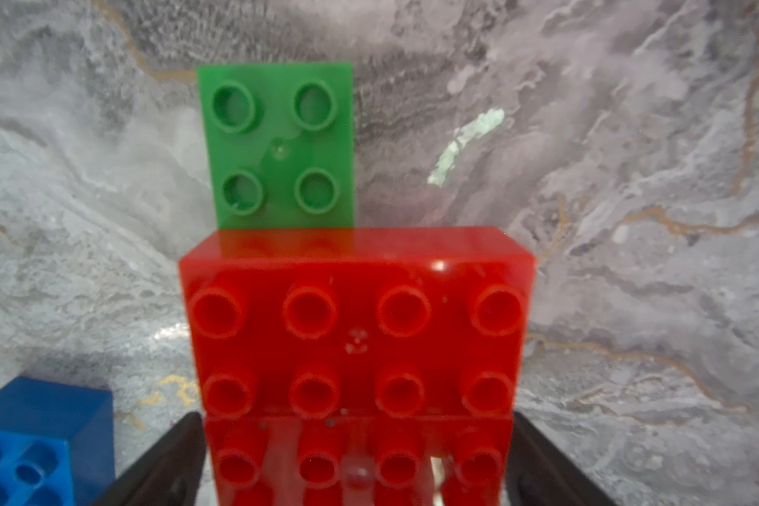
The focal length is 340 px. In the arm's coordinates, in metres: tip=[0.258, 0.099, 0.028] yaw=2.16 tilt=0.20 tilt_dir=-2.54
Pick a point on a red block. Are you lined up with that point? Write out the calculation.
Red block: pixel (353, 472)
Going straight down, the gripper lands at: (351, 432)
Error right in the picture ≈ 0.000 m
Error up in the picture ≈ 0.009 m (measured parallel to the ground, though from here the point appears below the landing spot)
Picture right, in the arm's axes = (cos(yaw), sin(yaw)) = (cos(2.16), sin(2.16)) = (-0.556, 0.831)
Picture up, in the arm's axes = (-sin(yaw), cos(yaw)) = (-0.831, -0.556)
Move = error right × picture right + error up × picture up = 0.000 × (-0.556, 0.831) + 0.009 × (-0.831, -0.556) = (-0.007, -0.005) m
New position = tip + move = (0.258, 0.099) + (-0.007, -0.005) = (0.251, 0.094) m
Distance to move = √((-0.007)² + (-0.005)²) = 0.009 m
Lined up (within 0.02 m)? 0.009 < 0.02, so yes
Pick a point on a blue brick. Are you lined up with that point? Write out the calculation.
Blue brick: pixel (33, 460)
Going straight down, the gripper lands at: (351, 432)
Error right in the picture ≈ -0.090 m
Error up in the picture ≈ -0.007 m
Picture right, in the arm's axes = (cos(yaw), sin(yaw)) = (cos(2.16), sin(2.16)) = (-0.556, 0.831)
Picture up, in the arm's axes = (-sin(yaw), cos(yaw)) = (-0.831, -0.556)
Move = error right × picture right + error up × picture up = -0.090 × (-0.556, 0.831) + (-0.007) × (-0.831, -0.556) = (0.056, -0.071) m
New position = tip + move = (0.258, 0.099) + (0.056, -0.071) = (0.314, 0.028) m
Distance to move = √(0.056² + (-0.071)²) = 0.090 m
Lined up (within 0.02 m)? 0.090 ≥ 0.02, so no
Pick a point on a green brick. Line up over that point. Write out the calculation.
Green brick: pixel (276, 111)
Going straight down, the gripper lands at: (351, 432)
Error right in the picture ≈ -0.017 m
Error up in the picture ≈ 0.080 m
Picture right, in the arm's axes = (cos(yaw), sin(yaw)) = (cos(2.16), sin(2.16)) = (-0.556, 0.831)
Picture up, in the arm's axes = (-sin(yaw), cos(yaw)) = (-0.831, -0.556)
Move = error right × picture right + error up × picture up = -0.017 × (-0.556, 0.831) + 0.080 × (-0.831, -0.556) = (-0.057, -0.059) m
New position = tip + move = (0.258, 0.099) + (-0.057, -0.059) = (0.201, 0.040) m
Distance to move = √((-0.057)² + (-0.059)²) = 0.082 m
Lined up already (within 0.02 m)? 0.082 ≥ 0.02, so no
